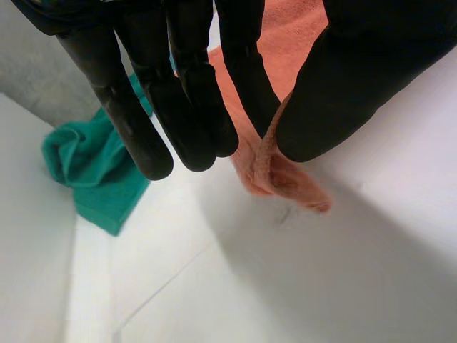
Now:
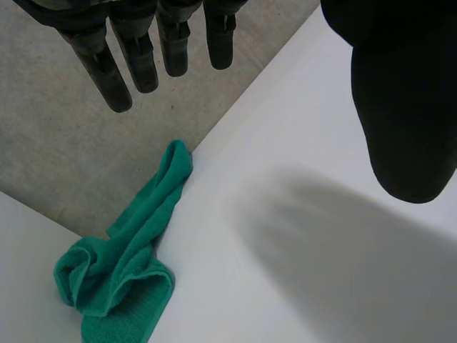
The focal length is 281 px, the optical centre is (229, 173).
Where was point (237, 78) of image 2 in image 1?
out of view
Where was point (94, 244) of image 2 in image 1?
[80, 127]
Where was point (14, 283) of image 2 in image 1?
[3, 154]
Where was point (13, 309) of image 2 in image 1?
[8, 174]
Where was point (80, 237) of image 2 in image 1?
[56, 130]
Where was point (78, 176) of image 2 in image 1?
[52, 65]
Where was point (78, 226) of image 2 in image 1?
[53, 119]
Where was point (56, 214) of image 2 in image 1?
[29, 103]
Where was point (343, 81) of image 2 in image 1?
out of view
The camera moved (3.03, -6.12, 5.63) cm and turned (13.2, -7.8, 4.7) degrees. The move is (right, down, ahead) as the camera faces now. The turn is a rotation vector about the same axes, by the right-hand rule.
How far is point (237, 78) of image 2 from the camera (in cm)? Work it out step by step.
Match in image 1: out of view, so can't triangulate
Depth ≈ 64.5 cm
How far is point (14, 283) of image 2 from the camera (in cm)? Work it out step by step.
Match in image 1: (3, 154)
Lens distortion: small
With the camera's turn undone = (3, 154) rotated by (-13.2, 7.8, -4.7) degrees = (59, 234)
Parallax in y = 234 − 283 = -49 px
Pixels from centre = 234 − 173 = 61 px
Depth = (focal length × move down − pixels from centre × move ahead) ÷ parallax = (281 × (-6.12) − 61 × 5.63) ÷ (-49) = (-1719.72 − 343.43) ÷ (-49) = -2063.15 ÷ (-49) = 42.1 cm
